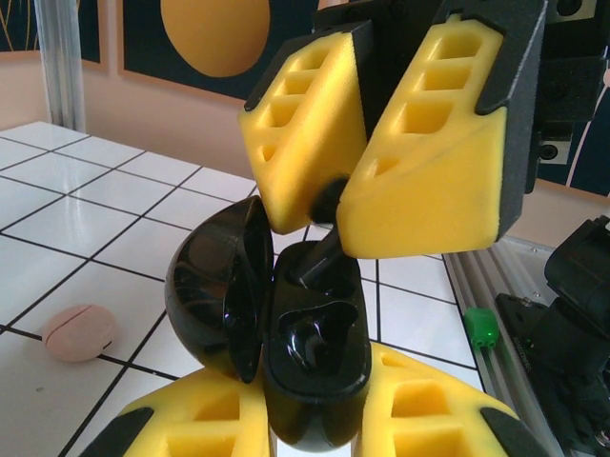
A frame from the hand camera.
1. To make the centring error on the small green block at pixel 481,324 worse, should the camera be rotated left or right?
left
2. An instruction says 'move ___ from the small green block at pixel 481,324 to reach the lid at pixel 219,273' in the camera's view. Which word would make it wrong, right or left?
right
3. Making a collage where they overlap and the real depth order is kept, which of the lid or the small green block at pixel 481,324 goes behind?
the small green block
